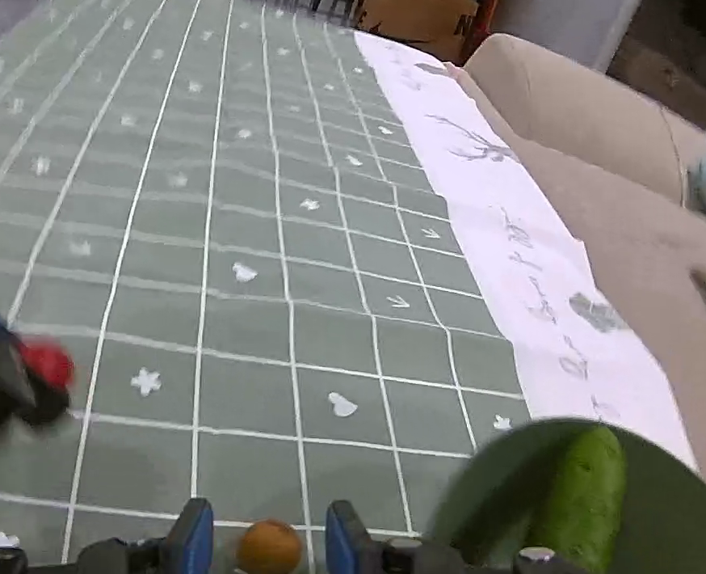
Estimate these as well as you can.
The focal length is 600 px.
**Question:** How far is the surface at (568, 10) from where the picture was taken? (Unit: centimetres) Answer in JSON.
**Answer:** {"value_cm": 223.8}

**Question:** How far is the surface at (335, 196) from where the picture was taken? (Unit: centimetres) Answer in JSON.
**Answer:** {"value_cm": 47.1}

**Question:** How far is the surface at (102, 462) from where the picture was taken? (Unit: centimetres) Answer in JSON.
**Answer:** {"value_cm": 23.2}

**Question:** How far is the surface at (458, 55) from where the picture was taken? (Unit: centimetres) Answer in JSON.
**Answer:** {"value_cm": 252.9}

